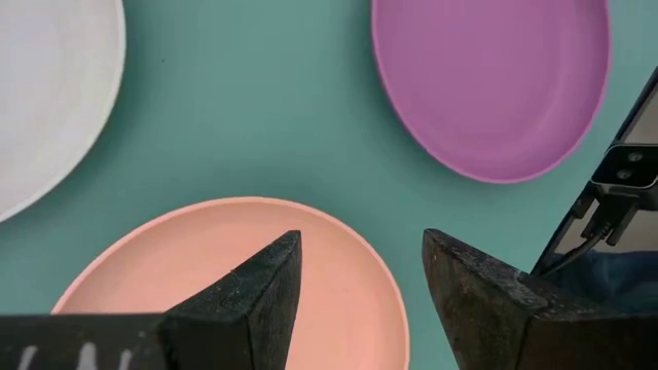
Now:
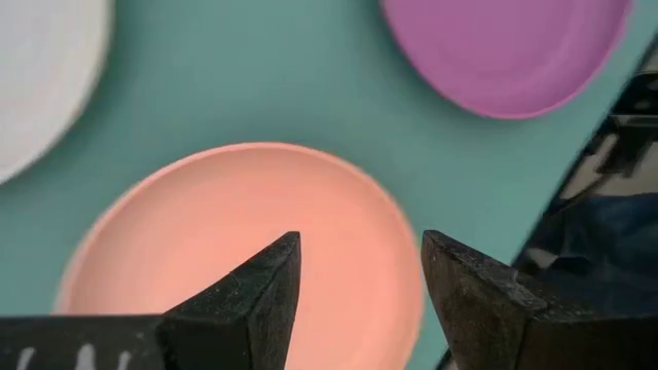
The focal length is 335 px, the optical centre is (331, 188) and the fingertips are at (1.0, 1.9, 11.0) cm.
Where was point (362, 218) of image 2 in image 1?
[350, 274]
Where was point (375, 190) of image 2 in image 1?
[365, 247]
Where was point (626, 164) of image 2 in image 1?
[608, 232]
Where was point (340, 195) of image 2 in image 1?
[330, 251]
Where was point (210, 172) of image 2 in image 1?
[203, 223]
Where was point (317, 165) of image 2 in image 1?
[310, 221]
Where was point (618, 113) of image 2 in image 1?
[599, 181]
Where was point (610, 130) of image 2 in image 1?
[593, 196]
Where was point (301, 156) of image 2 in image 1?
[295, 212]
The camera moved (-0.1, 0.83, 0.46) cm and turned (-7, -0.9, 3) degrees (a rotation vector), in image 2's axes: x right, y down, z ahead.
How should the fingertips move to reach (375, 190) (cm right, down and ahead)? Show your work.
Match in image 1: (365, 247)
Lens distortion: small
Corrected for the turn = (365, 247) rotated by (7, 0.9, -3) degrees = (372, 204)
Disparity in y = 204 - 190 = 14 px
Pixels from centre = 204 - 188 = 16 px
Depth = (focal length × move down - pixels from centre × move ahead) / disparity = (335 × 0.83 - 16 × 0.46) / 14 = (278.05 - 7.36) / 14 = 270.69 / 14 = 19.3 cm
Right of the camera = (x - centre x) × depth / focal length = (375 - 331) × 19.3 / 335 = 2.5 cm
Down from the camera = (y - centre y) × depth / focal length = (190 - 188) × 19.3 / 335 = 0.1 cm
From the fingertips = (right, down, depth) - fingertips = (2.5, 0.1, 19.3) - (1.0, 1.9, 11.0) = (1.5, -1.8, 8.3) cm
Between the fingers? no
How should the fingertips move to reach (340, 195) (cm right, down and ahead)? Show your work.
Match in image 1: (330, 251)
Lens distortion: small
Corrected for the turn = (330, 251) rotated by (7, 0.9, -3) degrees = (337, 209)
Disparity in y = 209 - 195 = 14 px
Pixels from centre = 209 - 188 = 21 px
Depth = (focal length × move down - pixels from centre × move ahead) / disparity = (335 × 0.83 - 21 × 0.46) / 14 = (278.05 - 9.66) / 14 = 268.39 / 14 = 19.2 cm
Right of the camera = (x - centre x) × depth / focal length = (340 - 331) × 19.2 / 335 = 0.5 cm
Down from the camera = (y - centre y) × depth / focal length = (195 - 188) × 19.2 / 335 = 0.4 cm
From the fingertips = (right, down, depth) - fingertips = (0.5, 0.4, 19.2) - (1.0, 1.9, 11.0) = (-0.5, -1.5, 8.2) cm
Between the fingers? no
